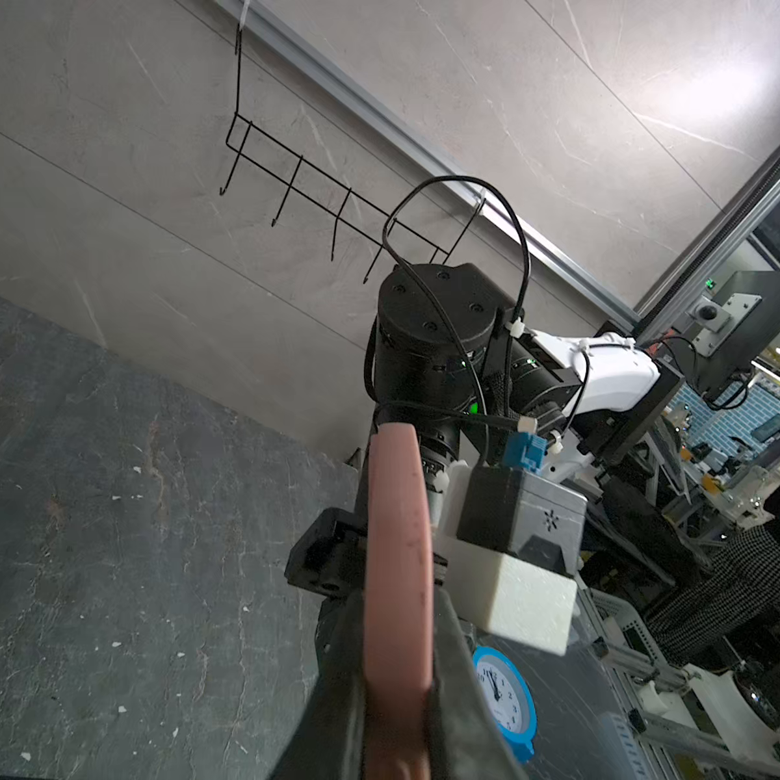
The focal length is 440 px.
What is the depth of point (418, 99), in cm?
59.7
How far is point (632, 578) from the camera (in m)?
1.593
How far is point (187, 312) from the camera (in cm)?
70.8
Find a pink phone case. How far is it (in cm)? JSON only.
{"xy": [396, 513], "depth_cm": 7.9}
